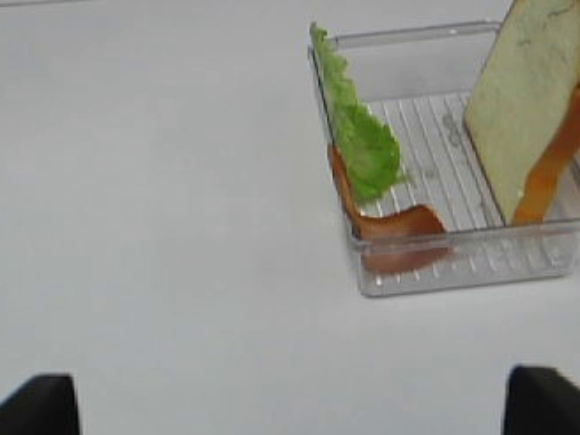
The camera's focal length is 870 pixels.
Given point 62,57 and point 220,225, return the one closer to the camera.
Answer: Point 220,225.
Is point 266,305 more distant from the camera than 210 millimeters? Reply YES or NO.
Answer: YES.
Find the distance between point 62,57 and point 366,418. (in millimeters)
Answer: Approx. 377 millimeters.
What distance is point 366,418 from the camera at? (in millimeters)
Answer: Approx. 437 millimeters.
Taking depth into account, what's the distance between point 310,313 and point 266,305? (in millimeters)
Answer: Approx. 25 millimeters.
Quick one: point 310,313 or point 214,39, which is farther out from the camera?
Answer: Point 214,39.
